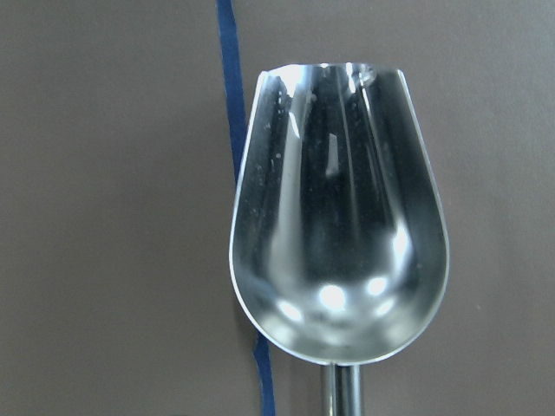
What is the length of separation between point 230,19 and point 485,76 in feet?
0.47

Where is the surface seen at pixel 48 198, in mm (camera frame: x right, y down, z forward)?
(-129, -4, 225)

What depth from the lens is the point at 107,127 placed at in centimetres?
22.3

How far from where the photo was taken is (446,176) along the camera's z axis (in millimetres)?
220

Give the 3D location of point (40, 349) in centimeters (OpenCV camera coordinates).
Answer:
(-13.5, 8.1, 22.7)

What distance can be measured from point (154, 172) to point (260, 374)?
0.419ft

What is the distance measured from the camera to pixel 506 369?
223mm

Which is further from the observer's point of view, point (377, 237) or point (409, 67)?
point (409, 67)

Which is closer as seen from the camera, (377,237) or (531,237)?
(377,237)

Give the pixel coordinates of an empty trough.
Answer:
[338,261]

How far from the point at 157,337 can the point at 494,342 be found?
18.9cm

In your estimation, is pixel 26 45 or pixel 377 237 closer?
pixel 377 237

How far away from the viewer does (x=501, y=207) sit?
0.22 metres

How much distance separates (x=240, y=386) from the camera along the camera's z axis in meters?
0.23

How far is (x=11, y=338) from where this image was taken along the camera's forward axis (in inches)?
8.95

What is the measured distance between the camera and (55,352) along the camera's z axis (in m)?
0.23

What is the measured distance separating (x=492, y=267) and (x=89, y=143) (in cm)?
23.4

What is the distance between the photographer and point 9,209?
225 mm
